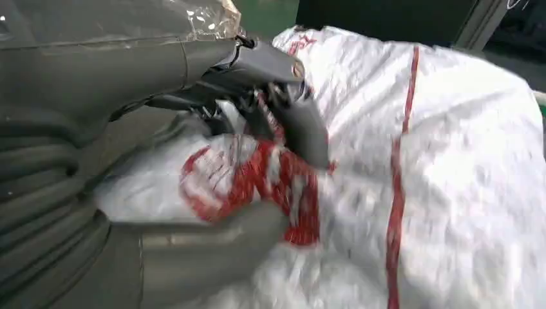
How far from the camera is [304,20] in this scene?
28.4 cm
